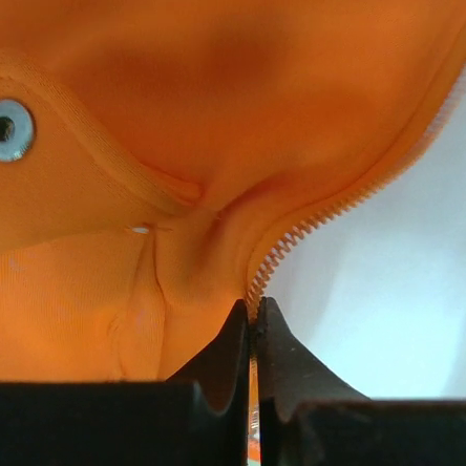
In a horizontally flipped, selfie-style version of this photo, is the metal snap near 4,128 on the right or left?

right

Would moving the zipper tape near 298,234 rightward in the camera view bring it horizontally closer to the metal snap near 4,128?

no

